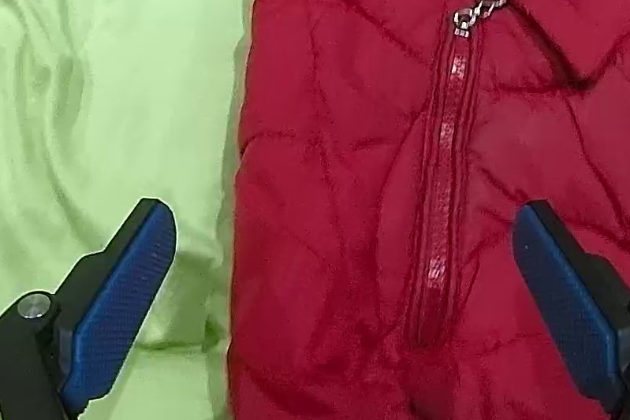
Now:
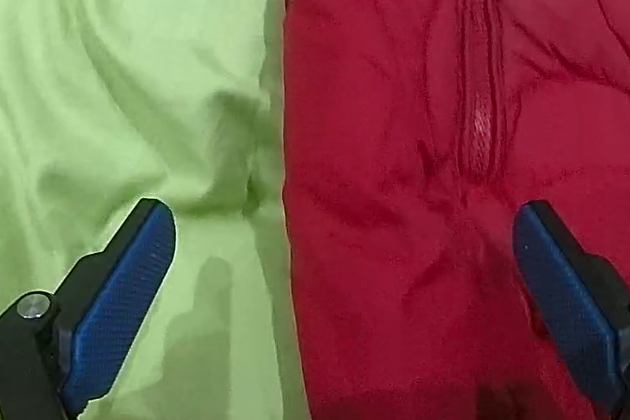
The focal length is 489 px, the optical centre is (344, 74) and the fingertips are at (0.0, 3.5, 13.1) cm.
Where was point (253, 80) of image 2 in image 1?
[208, 231]
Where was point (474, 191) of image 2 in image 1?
[417, 360]
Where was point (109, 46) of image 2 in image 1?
[66, 188]
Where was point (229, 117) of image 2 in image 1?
[183, 270]
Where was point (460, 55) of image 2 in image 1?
[417, 212]
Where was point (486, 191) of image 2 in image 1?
[432, 359]
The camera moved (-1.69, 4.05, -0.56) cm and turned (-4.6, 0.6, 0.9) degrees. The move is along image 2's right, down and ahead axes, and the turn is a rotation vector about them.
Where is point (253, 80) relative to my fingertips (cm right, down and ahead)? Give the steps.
Same point in image 1: (208, 231)
Lens distortion: significant, but it mostly cancels in the depth
With the camera's turn undone = (208, 231) rotated by (4.6, -0.6, -0.9) degrees = (208, 191)
Shift in y = 191 − 80 = 111 px
Pixels from centre = 191 − 74 = 117 px
Depth = (focal length × move down − pixels from centre × move ahead) ÷ shift = (489 × 4.05 − 117 × (-0.56)) ÷ 111 = (1980.45 − (-65.52)) ÷ 111 = 2045.97 ÷ 111 = 18.4 cm
Right of the camera = (x − centre x) × depth ÷ focal length = (253 − 344) × 18.4 ÷ 489 = -3.4 cm
Down from the camera = (y − centre y) × depth ÷ focal length = (80 − 74) × 18.4 ÷ 489 = 0.2 cm
Offset = (right, down, depth) − fingertips = (-3.4, 0.2, 18.4) − (0.0, 3.5, 13.1) = (-3.4, -3.3, 5.3) cm
If I closed now, would that point be between the fingertips? no
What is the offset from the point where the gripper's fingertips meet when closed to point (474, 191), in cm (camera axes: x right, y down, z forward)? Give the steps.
Same point in image 1: (417, 360)
Lens distortion: too large to triangulate
Depth by eye ≈ 14.3 cm
Right of the camera ≈ 4.0 cm
Down from the camera ≈ 3.6 cm
Offset = (right, down, depth) − fingertips = (4.0, 3.6, 14.3) − (0.0, 3.5, 13.1) = (4.0, 0.1, 1.2) cm
If I closed now, would that point be between the fingertips? maybe
